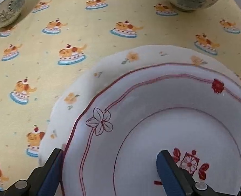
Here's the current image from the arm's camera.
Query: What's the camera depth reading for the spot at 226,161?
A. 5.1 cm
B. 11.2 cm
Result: B.
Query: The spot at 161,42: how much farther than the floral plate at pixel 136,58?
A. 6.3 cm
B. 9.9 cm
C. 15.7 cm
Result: A.
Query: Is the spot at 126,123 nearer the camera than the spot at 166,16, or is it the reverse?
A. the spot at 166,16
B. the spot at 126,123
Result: B.
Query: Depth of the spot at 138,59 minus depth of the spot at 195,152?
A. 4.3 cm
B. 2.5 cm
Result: B.
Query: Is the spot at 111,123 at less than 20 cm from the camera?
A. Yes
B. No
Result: A.
